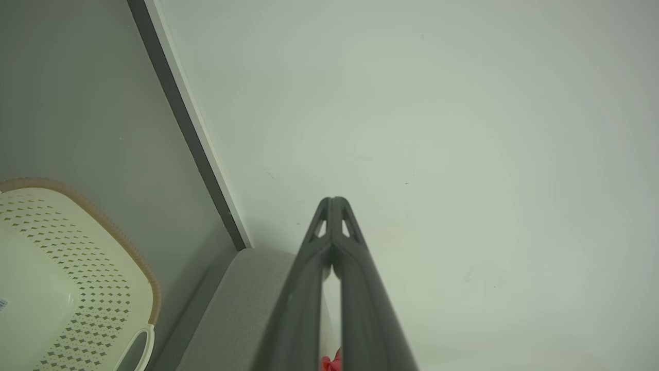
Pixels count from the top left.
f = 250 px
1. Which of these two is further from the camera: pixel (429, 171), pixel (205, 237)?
Pixel (205, 237).
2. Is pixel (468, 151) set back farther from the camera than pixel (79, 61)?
Yep.
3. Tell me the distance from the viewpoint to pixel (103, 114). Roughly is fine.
473 mm.
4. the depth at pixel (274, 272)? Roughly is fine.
719 mm.
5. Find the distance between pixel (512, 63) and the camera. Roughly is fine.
490 mm.
